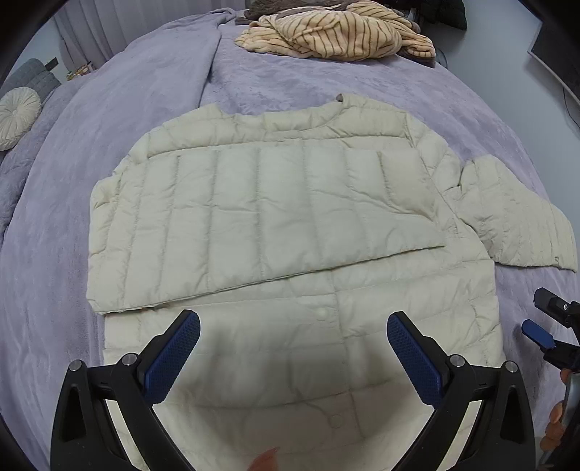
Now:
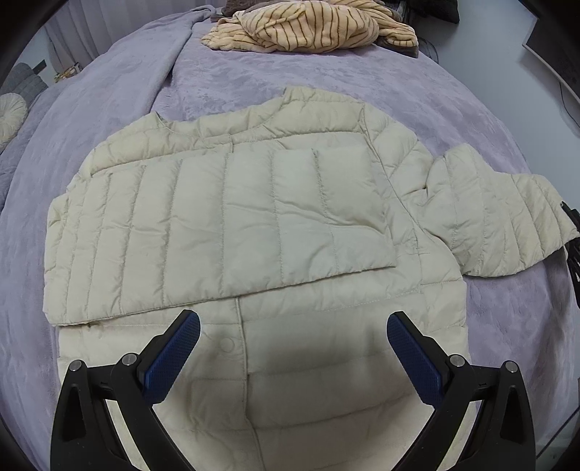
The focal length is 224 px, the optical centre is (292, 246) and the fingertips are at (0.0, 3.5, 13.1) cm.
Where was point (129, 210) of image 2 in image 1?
[209, 190]
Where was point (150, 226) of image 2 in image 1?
[237, 206]
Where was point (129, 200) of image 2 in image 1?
[208, 181]
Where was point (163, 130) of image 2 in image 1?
[229, 121]
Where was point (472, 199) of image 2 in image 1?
[494, 199]
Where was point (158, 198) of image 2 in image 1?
[242, 181]
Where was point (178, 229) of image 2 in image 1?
[267, 210]
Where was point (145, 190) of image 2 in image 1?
[226, 172]
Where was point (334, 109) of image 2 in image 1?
[385, 117]
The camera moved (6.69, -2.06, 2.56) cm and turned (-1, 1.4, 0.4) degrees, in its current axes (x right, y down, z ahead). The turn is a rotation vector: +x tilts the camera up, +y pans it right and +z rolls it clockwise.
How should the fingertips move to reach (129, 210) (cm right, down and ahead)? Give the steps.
In image 1: (209, 190)
Lens distortion: too large to triangulate
Estimated depth ≈ 16.1 cm
Right of the camera ≈ -14.7 cm
Down from the camera ≈ -3.3 cm
From the fingertips = (right, down, depth) − fingertips = (-14.7, -3.3, 16.1) − (0.0, 3.5, 13.1) = (-14.7, -6.8, 3.0) cm
Between the fingers? no
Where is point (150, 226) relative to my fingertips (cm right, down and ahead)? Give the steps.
In image 1: (237, 206)
Lens distortion: too large to triangulate
Estimated depth ≈ 15.8 cm
Right of the camera ≈ -11.8 cm
Down from the camera ≈ -1.6 cm
From the fingertips = (right, down, depth) − fingertips = (-11.8, -1.6, 15.8) − (0.0, 3.5, 13.1) = (-11.8, -5.1, 2.7) cm
Between the fingers? no
